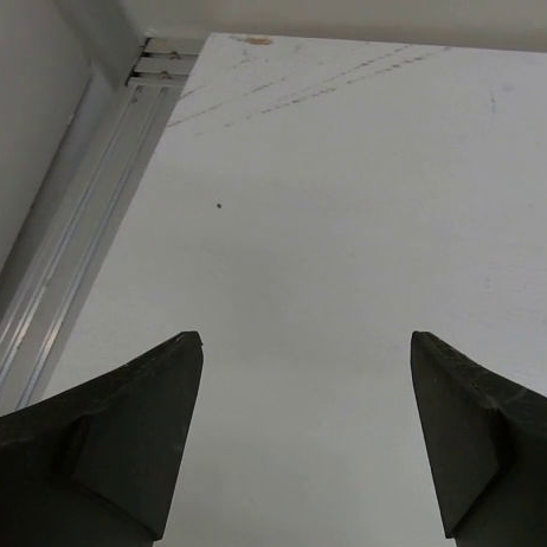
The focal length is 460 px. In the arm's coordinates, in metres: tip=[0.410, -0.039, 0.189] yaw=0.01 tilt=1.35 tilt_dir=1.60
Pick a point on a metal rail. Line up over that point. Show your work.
Metal rail: pixel (81, 237)
Spot straight below the gripper: (342, 431)
Offset right in the image ≈ -0.232 m
Offset up in the image ≈ 0.176 m
Image right, in the arm's axes = (cos(yaw), sin(yaw)) = (cos(0.01), sin(0.01)) = (1.000, 0.010)
Image up, in the arm's axes = (-sin(yaw), cos(yaw)) = (-0.010, 1.000)
Move = offset right × image right + offset up × image up = -0.232 × (1.000, 0.010) + 0.176 × (-0.010, 1.000) = (-0.234, 0.174) m
Target = tip + move = (0.410, -0.039) + (-0.234, 0.174) = (0.176, 0.135) m
Length of the move = √((-0.234)² + 0.174²) = 0.292 m
Lined up already (within 0.02 m)? 0.292 ≥ 0.02, so no
